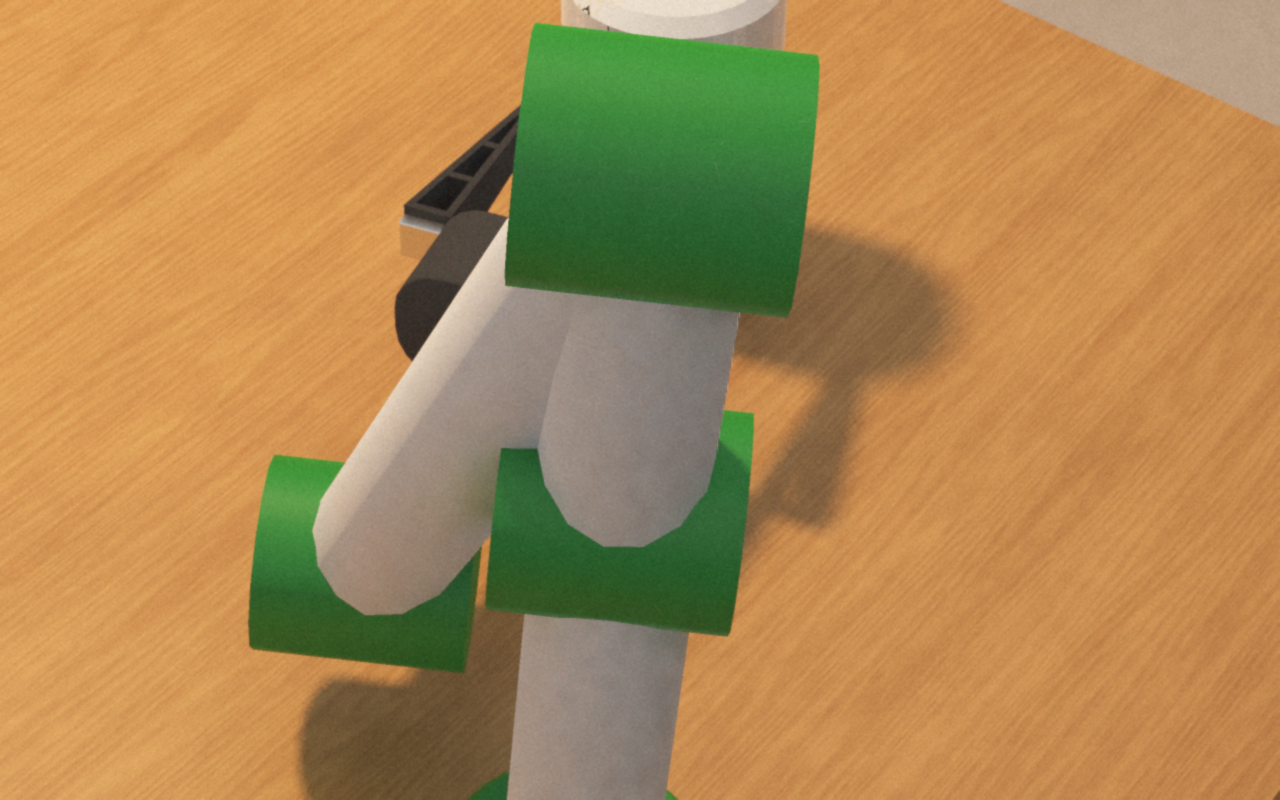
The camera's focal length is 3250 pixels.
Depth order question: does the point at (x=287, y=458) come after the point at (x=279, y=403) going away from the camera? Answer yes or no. no
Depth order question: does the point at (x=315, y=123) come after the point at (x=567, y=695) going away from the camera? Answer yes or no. yes
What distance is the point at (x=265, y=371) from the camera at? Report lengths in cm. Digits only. 129
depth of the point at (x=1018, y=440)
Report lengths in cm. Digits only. 130
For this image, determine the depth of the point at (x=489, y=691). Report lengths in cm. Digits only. 117
